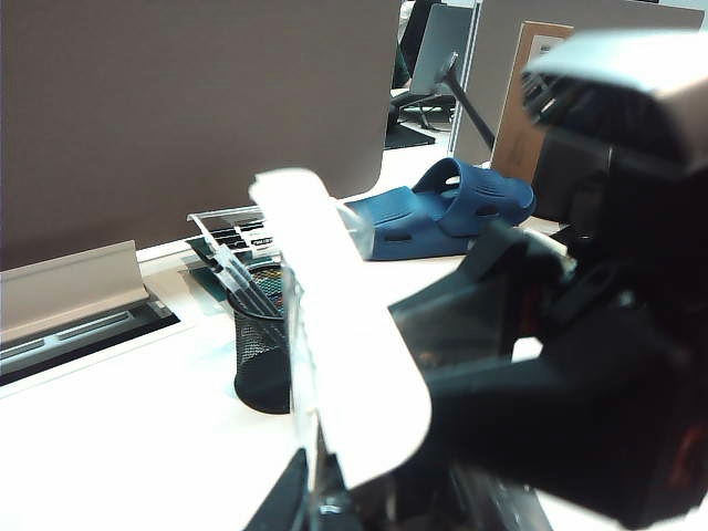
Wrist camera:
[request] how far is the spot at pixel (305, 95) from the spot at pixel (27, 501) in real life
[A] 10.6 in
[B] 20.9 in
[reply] [B] 20.9 in
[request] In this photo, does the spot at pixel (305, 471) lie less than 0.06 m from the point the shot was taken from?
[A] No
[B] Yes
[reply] [A] No
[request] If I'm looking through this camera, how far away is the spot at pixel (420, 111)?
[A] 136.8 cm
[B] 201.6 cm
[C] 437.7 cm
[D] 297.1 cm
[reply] [A] 136.8 cm
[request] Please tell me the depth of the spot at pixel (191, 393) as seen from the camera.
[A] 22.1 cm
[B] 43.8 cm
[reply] [B] 43.8 cm
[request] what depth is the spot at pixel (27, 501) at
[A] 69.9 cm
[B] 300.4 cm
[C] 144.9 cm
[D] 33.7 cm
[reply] [D] 33.7 cm
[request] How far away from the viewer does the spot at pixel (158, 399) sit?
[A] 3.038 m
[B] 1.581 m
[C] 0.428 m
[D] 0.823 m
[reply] [C] 0.428 m
